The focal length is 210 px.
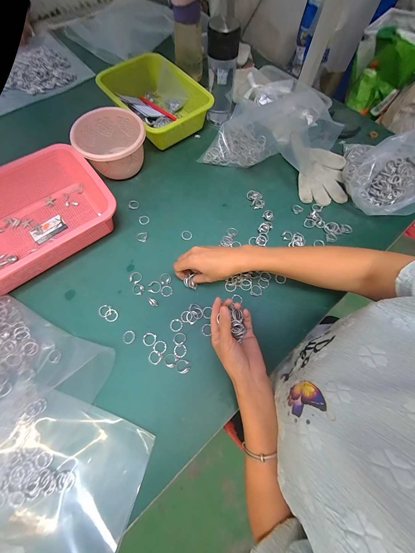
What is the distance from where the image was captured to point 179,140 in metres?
0.57

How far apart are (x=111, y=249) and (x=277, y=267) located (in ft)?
1.07

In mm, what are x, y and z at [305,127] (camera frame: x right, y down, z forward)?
(258, -392, 559)

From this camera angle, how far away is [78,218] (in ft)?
1.53

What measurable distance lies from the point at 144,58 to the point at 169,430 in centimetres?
87.3

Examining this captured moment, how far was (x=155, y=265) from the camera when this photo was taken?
0.43 m

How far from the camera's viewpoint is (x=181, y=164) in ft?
1.71

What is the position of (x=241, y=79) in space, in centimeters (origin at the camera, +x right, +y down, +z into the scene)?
(10.8, -63.4, 68.4)

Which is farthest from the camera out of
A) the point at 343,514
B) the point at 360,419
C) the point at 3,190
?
the point at 3,190

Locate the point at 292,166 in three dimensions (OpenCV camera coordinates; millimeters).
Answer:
(202, -261, 504)

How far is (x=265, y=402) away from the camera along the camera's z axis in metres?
0.29

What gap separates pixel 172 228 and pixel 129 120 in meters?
0.27

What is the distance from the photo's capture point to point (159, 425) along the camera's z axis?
1.100 feet

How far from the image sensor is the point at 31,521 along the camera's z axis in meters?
0.28

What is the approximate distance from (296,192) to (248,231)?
0.16 m

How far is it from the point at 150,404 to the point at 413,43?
74.77 inches

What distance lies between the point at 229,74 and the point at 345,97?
1.22m

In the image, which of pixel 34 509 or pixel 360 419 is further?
pixel 34 509

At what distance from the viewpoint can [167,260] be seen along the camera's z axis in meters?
0.43

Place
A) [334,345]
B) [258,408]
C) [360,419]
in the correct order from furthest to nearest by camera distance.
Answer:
[258,408] → [334,345] → [360,419]

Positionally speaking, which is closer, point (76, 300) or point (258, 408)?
point (258, 408)

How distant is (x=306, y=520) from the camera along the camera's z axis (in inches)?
7.17

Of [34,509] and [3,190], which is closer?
[34,509]
